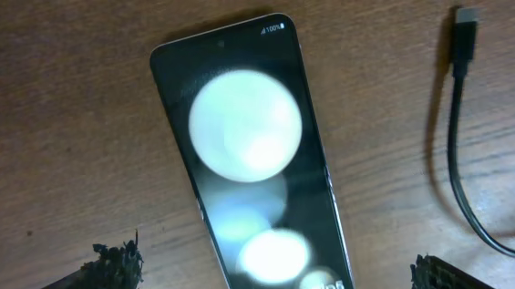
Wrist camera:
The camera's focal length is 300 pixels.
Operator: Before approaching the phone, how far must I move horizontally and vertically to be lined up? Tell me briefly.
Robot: Go 1.6 cm to the left and 0.0 cm up.
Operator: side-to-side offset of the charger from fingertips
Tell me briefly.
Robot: Probably 9.2 cm to the right.
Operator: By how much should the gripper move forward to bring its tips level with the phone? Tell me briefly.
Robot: 6.5 cm along the approach axis.
